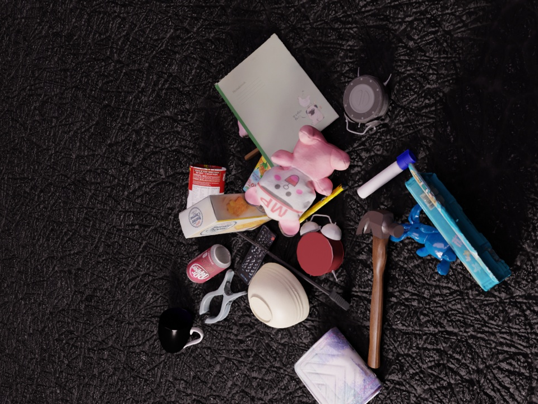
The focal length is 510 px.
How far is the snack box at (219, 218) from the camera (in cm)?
111.0
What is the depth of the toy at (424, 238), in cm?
93.0
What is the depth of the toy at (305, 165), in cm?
105.3
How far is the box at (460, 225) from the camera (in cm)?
85.1
